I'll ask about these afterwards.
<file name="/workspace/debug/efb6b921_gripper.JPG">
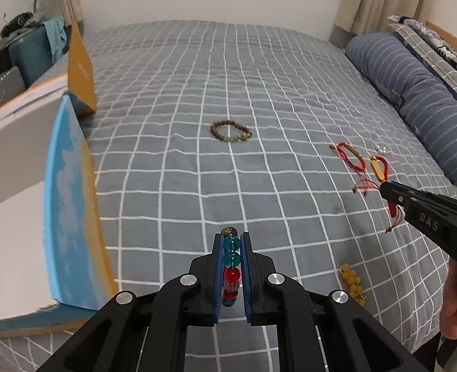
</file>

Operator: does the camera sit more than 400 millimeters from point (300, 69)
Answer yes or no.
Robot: yes
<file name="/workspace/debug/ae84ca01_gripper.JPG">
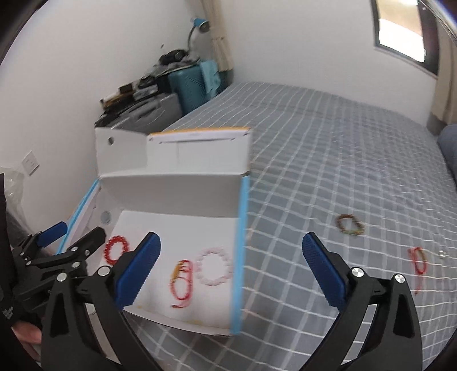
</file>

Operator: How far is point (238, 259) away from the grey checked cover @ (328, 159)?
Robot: The vector from point (238, 259) to the grey checked cover @ (328, 159) has a length of 462 millimeters.
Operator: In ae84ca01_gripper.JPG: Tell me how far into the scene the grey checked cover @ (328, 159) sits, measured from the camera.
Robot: The photo places the grey checked cover @ (328, 159) at a depth of 497 millimeters.
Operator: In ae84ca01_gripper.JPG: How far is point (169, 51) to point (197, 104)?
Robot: The real-world distance between point (169, 51) and point (197, 104) is approximately 482 millimeters.
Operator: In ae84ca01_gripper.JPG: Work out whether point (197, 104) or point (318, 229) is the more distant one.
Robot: Comparing point (197, 104) with point (318, 229), the object at greater depth is point (197, 104).
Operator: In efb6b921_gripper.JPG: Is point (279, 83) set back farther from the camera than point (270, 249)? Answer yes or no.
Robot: yes
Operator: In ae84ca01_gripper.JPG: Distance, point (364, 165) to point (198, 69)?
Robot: The estimated distance from point (198, 69) to point (364, 165) is 988 millimeters.
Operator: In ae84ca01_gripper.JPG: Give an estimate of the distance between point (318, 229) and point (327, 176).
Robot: Taking depth into account, point (318, 229) and point (327, 176) are 186 millimeters apart.
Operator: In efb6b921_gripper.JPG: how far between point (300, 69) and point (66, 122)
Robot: The actual distance between point (300, 69) and point (66, 122) is close to 724 millimeters.
